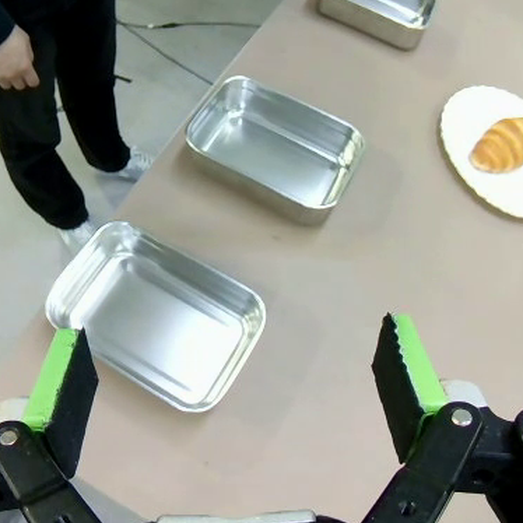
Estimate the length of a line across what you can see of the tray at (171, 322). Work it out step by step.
Actual span ≈ 13.0 cm
Opposite edges: (120, 372), (188, 258)
Apparent span = √((188 − 120)² + (372 − 258)²) = 133 px
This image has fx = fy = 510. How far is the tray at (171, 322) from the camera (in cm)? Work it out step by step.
Depth = focal length × actual span / apparent span = 510 × 13.0 / 133 = 49.8 cm
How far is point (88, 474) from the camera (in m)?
0.42
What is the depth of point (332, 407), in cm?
46.0
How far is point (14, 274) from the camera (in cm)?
148.8
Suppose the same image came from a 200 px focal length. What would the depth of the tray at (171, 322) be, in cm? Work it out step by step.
Depth = focal length × actual span / apparent span = 200 × 13.0 / 133 = 19.5 cm
